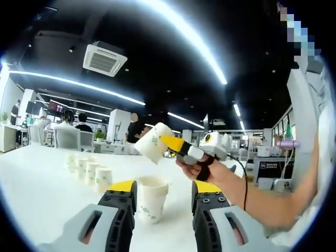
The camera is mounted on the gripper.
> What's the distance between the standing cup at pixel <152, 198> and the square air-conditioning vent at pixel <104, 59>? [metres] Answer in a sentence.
The square air-conditioning vent at pixel <104, 59> lies at a distance from the standing cup at pixel <152, 198> of about 2.518 metres.
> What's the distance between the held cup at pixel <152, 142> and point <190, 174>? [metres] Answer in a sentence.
Point <190, 174> lies at a distance from the held cup at pixel <152, 142> of about 0.139 metres.
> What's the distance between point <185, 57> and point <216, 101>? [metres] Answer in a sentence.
Point <216, 101> lies at a distance from point <185, 57> of about 2.188 metres.
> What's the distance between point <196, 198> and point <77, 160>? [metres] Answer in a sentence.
Point <77, 160> lies at a distance from point <196, 198> of about 0.445 metres.
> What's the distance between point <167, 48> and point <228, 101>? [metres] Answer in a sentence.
Point <228, 101> lies at a distance from point <167, 48> of about 2.801 metres.
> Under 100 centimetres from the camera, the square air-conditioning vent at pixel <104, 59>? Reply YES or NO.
NO
